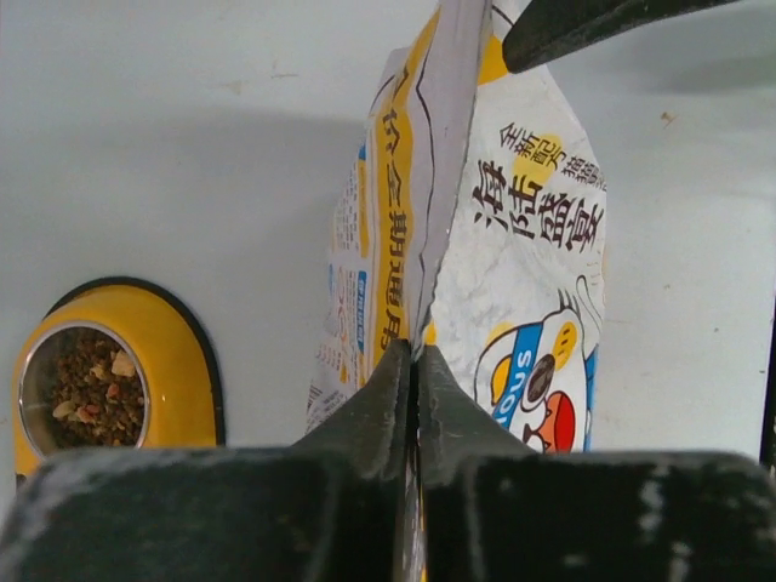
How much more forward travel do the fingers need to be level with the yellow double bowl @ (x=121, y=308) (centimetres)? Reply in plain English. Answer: About 19.7cm.
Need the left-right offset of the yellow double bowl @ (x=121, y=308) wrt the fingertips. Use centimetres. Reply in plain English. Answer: Probably 26.0cm left.
